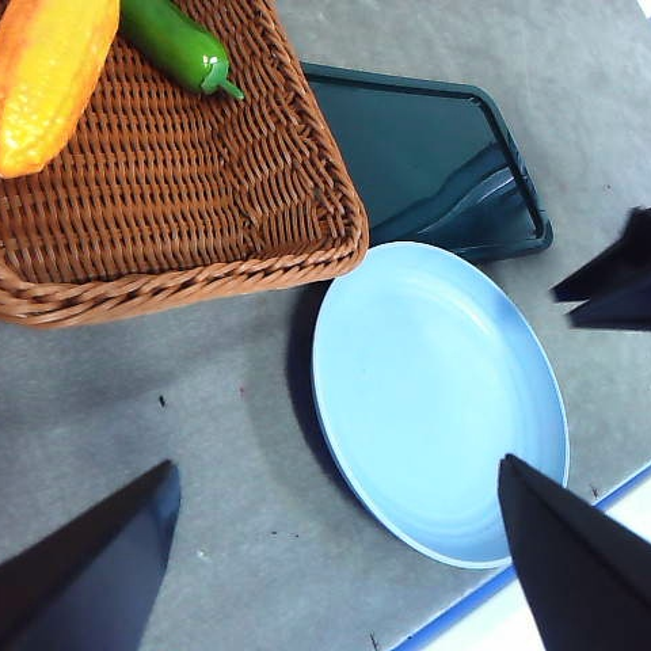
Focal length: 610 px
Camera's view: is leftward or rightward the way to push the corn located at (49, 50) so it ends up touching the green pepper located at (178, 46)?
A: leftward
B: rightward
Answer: B
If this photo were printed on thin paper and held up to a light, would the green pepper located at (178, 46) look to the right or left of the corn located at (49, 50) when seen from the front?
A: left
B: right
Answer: B
